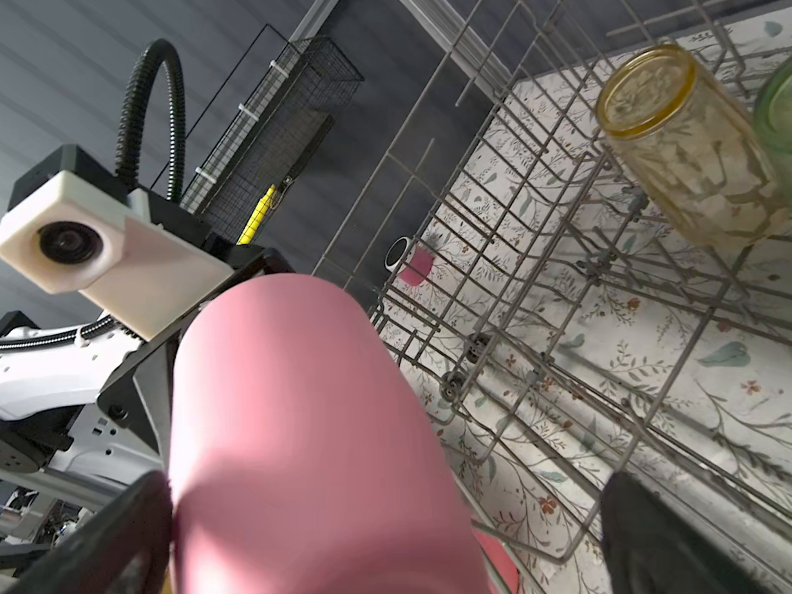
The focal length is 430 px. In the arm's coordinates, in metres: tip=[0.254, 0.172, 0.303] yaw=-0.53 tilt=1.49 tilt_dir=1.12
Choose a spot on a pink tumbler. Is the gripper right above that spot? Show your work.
Pink tumbler: pixel (325, 539)
Where the gripper would land: below the picture
Error right in the picture ≈ 0.004 m
Error up in the picture ≈ -0.014 m (measured in the arm's xy plane; from this camera angle, the point appears above the landing spot)
Picture right, in the arm's axes = (cos(yaw), sin(yaw)) = (cos(-0.53), sin(-0.53)) = (0.863, -0.506)
Picture up, in the arm's axes = (-sin(yaw), cos(yaw)) = (0.506, 0.863)
Move = error right × picture right + error up × picture up = 0.004 × (0.863, -0.506) + (-0.014) × (0.506, 0.863) = (-0.004, -0.014) m
Goal = tip + move = (0.254, 0.172) + (-0.004, -0.014) = (0.250, 0.158) m
Distance to move = √((-0.004)² + (-0.014)²) = 0.015 m
Lined up (within 0.02 m)? 0.015 < 0.02, so yes
